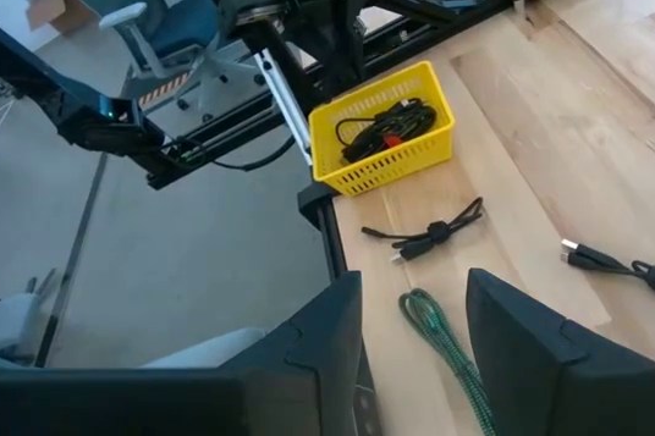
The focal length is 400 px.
How far off are the gripper fingertips from the yellow plastic basket at (353, 178)?
[a] 32 cm
[b] 53 cm
[a]
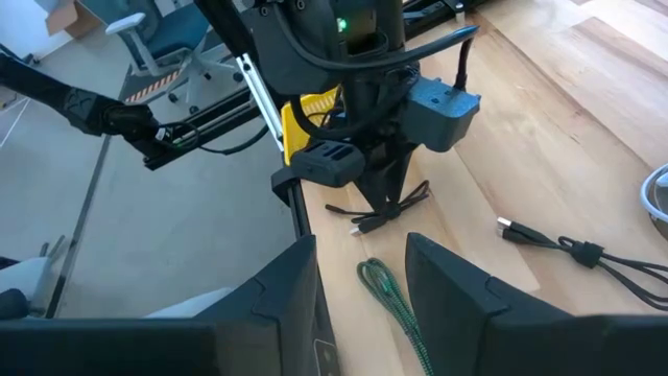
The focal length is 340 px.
How far off are the gripper fingertips from the yellow plastic basket at (316, 102)?
[a] 21 cm
[b] 11 cm
[c] 40 cm
[c]
